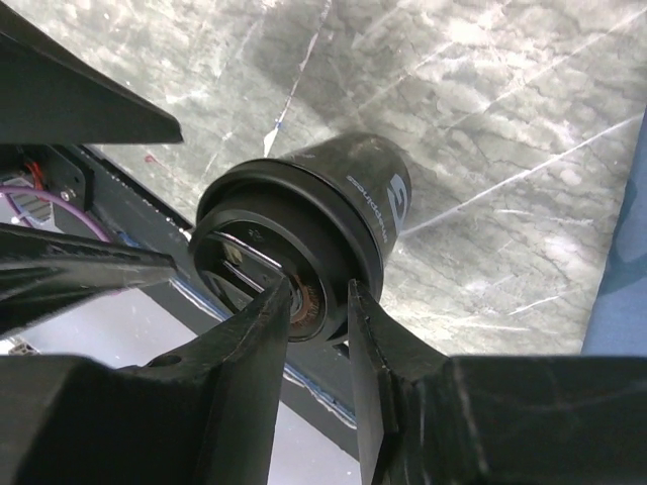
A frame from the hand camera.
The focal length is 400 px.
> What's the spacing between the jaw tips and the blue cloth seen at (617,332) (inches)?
approx. 6.8 in
